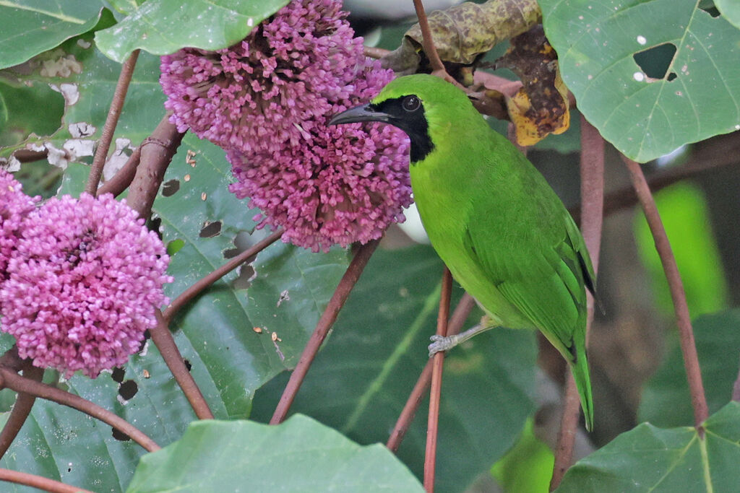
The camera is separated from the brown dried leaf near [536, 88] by 463 mm.
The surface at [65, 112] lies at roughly 509 mm from the camera.
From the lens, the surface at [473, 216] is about 455 mm away.
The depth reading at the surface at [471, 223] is 456 mm.
